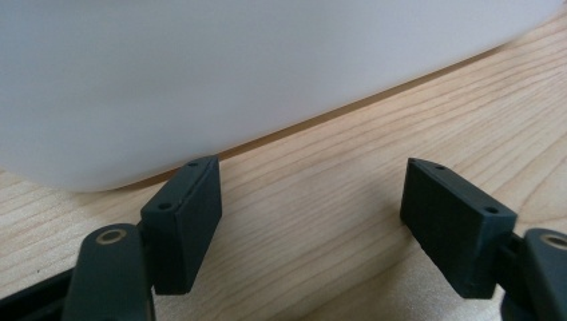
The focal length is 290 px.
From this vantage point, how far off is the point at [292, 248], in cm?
Roughly 10.1 centimetres.

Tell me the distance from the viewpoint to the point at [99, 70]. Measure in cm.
Roughly 6.0 centimetres.

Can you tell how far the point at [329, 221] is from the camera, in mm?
Roughly 106 millimetres.

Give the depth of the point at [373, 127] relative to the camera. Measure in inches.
Roughly 5.0 inches.

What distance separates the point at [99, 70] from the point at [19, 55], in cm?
Roughly 1.2 centimetres.

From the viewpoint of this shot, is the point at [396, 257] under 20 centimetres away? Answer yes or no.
Yes.

